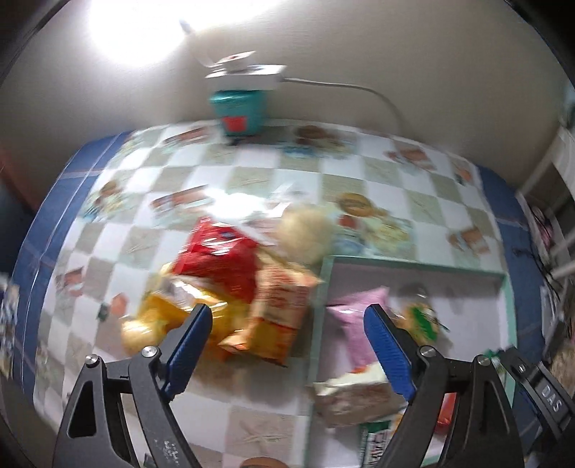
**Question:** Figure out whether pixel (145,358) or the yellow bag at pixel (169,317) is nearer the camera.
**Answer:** pixel (145,358)

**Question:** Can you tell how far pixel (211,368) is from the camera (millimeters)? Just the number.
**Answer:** 191

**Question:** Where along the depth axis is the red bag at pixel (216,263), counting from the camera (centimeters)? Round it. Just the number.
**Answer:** 20

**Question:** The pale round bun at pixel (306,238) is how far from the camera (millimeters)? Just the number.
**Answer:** 219

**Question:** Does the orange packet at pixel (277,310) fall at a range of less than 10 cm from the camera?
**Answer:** no

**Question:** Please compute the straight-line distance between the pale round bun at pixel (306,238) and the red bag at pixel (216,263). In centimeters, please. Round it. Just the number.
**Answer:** 9

